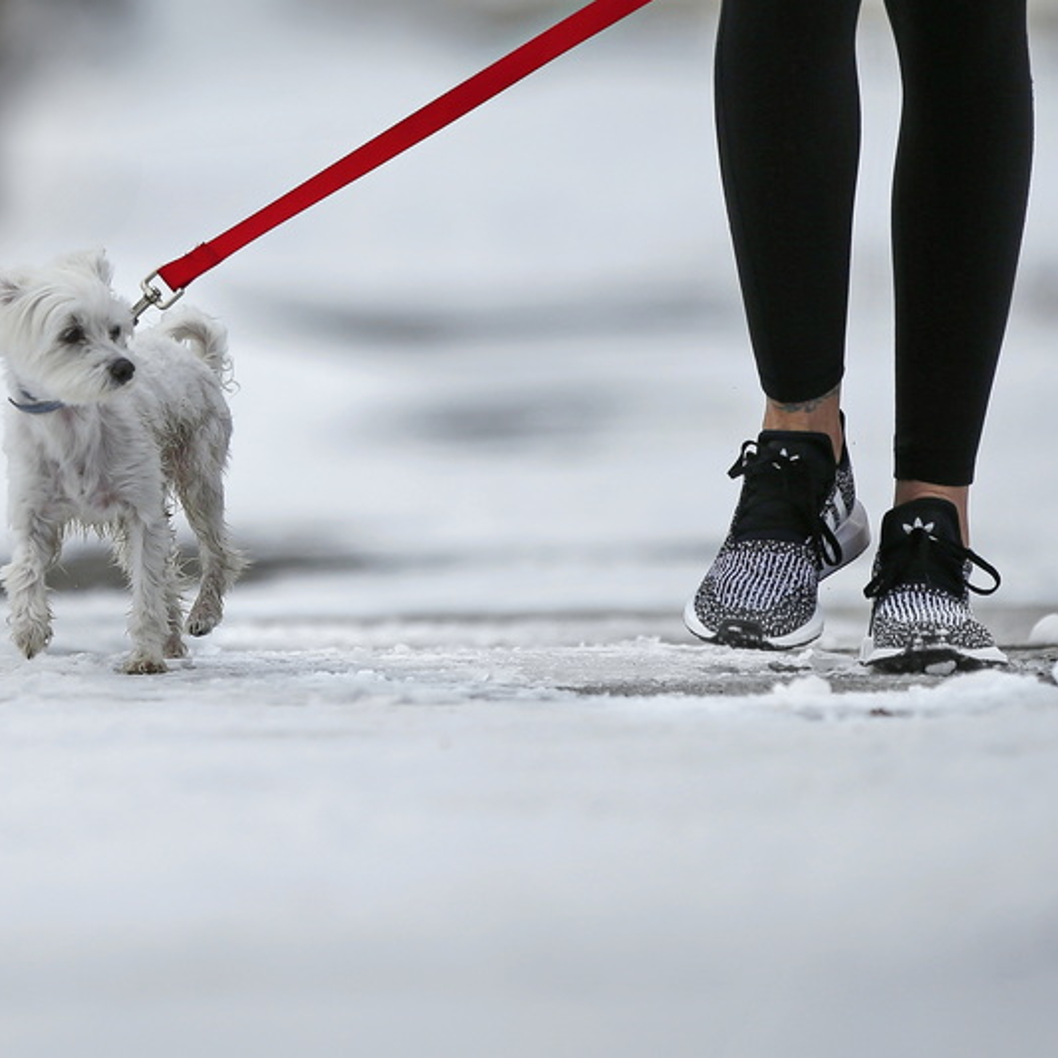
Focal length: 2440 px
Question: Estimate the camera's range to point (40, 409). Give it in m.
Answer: 2.01 metres

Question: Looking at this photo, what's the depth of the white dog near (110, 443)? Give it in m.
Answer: 2.04 metres

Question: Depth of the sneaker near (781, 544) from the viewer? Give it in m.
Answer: 1.83 metres

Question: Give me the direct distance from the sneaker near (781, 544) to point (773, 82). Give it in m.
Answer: 0.34 metres

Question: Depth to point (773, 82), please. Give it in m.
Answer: 1.78 metres

